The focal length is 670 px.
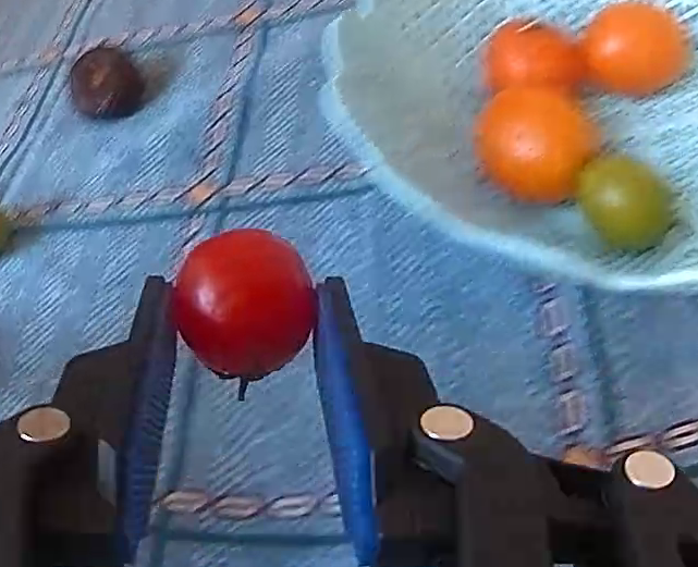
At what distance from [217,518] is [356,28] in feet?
0.555

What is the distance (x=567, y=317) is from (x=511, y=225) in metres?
0.034

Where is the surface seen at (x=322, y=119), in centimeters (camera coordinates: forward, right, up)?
(27.8, -1.1, 6.9)

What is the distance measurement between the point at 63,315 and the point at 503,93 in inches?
7.07

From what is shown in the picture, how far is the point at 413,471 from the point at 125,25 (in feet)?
1.166

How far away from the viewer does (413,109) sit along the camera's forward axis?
0.228 metres

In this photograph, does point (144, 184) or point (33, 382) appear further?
point (144, 184)

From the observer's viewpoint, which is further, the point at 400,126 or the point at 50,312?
the point at 50,312

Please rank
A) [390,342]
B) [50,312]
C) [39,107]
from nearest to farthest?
1. [390,342]
2. [50,312]
3. [39,107]

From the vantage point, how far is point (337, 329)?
4.24 inches

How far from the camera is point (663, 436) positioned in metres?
0.167

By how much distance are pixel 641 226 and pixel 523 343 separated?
0.162ft

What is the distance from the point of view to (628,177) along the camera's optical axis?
0.188 metres

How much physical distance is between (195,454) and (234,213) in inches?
3.92

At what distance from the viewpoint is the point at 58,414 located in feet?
0.264

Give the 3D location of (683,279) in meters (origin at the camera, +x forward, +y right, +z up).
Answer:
(0.132, 0.072, -0.003)

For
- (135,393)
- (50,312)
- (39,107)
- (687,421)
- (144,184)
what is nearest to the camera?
(135,393)

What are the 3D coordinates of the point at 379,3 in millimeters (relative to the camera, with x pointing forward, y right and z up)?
(236, 13, 104)

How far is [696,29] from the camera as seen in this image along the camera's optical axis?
0.813ft

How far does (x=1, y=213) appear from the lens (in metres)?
0.259

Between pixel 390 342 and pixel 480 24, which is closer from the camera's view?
pixel 390 342

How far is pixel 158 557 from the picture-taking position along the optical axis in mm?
179

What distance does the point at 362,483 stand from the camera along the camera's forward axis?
3.20 inches
